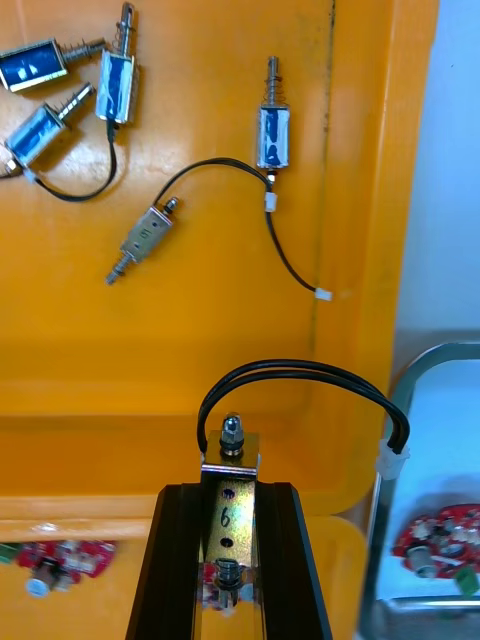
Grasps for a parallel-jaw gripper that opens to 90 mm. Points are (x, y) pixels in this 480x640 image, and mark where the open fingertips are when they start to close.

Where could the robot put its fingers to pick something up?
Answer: [[110, 224], [162, 269]]

